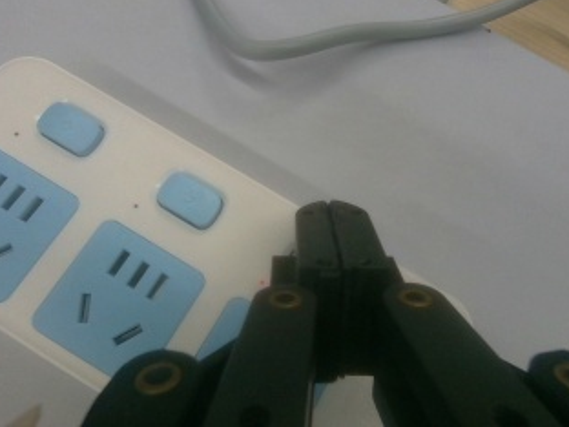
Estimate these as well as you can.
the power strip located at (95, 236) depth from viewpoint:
11 cm
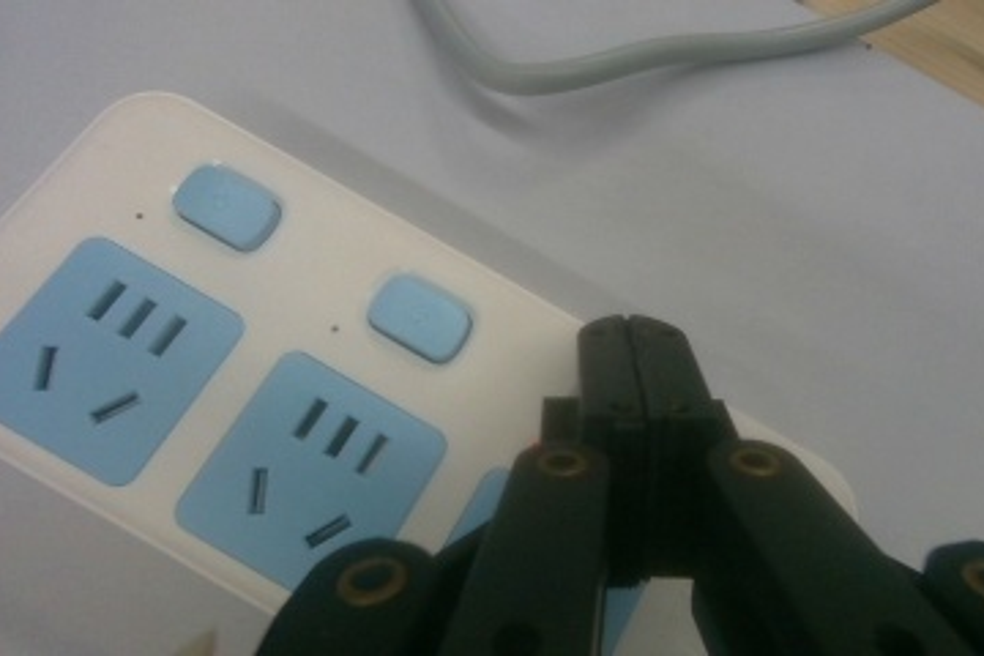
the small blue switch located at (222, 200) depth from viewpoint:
11 cm
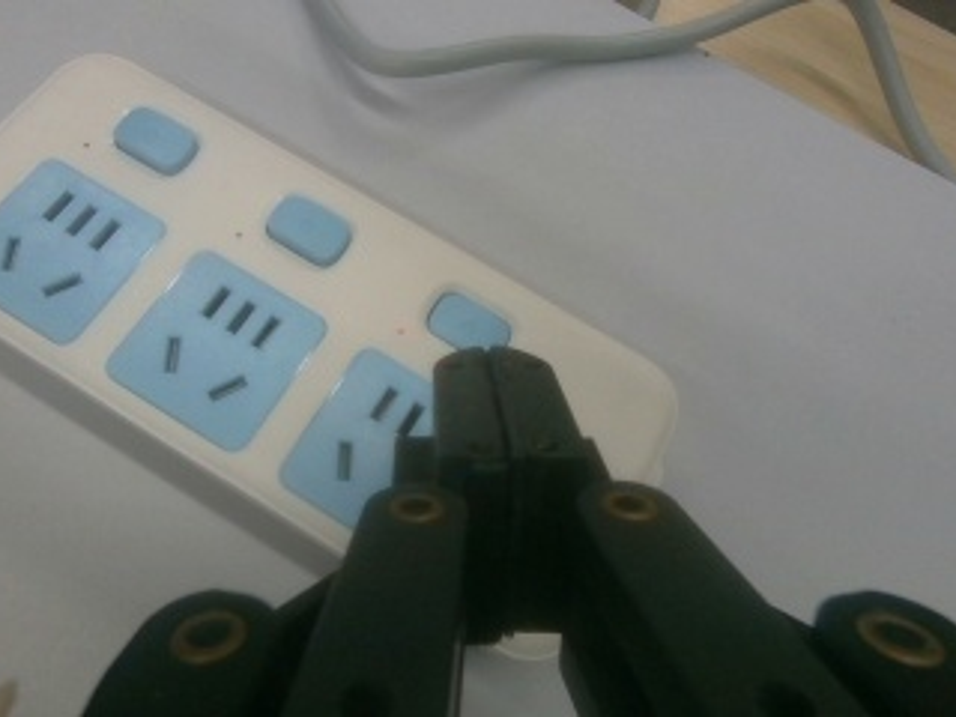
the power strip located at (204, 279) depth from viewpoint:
14 cm
